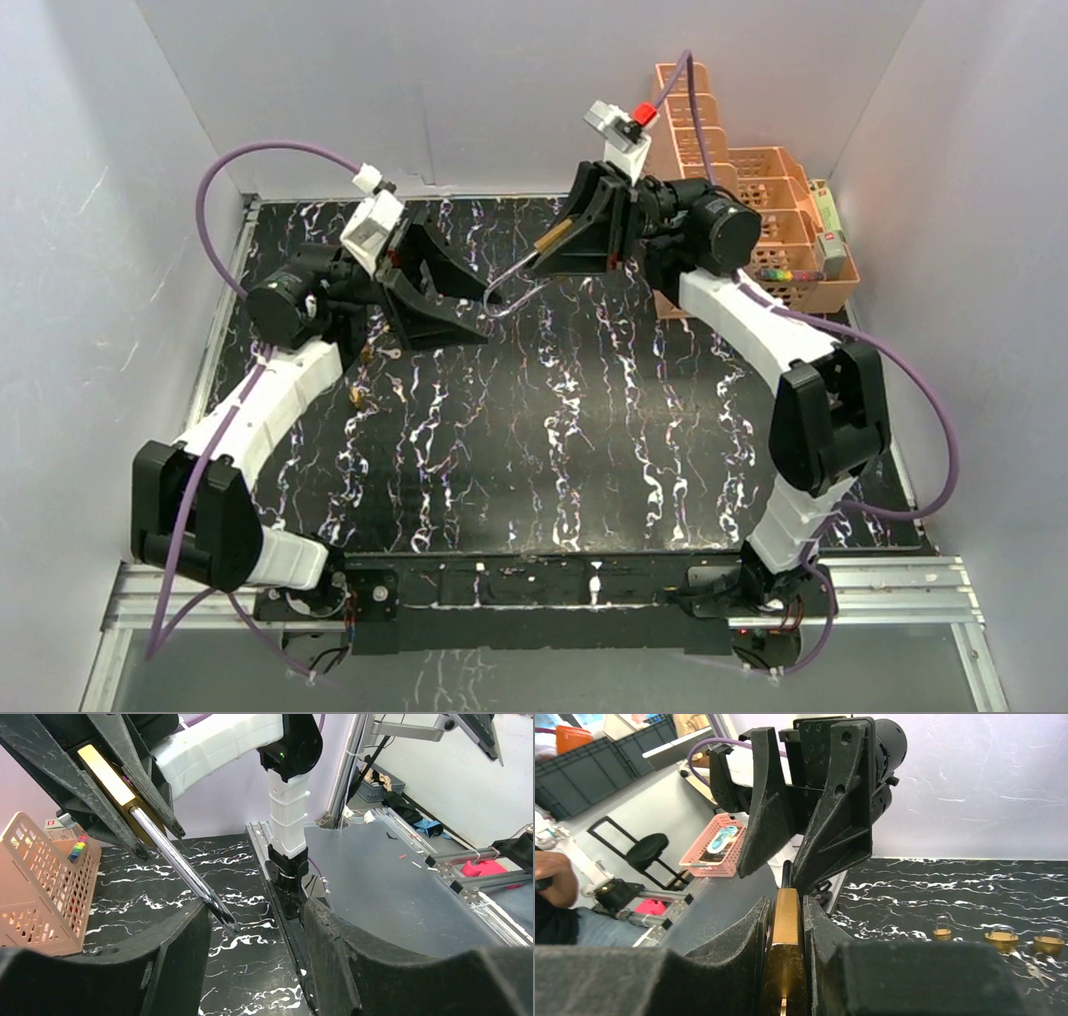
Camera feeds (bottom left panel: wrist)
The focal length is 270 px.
What direction, left or right, puts the gripper in line with the padlock at <106, 773>? Reply in plain English.

For alignment with the padlock at <106, 773>, the direction of travel is left.

Tell me the along-axis distance from the gripper's tips to the padlock at <106, 773>. Reply in plain English.

In the pointing direction, the distance still to close between the jaws and the padlock at <106, 773> is 0.044 m.

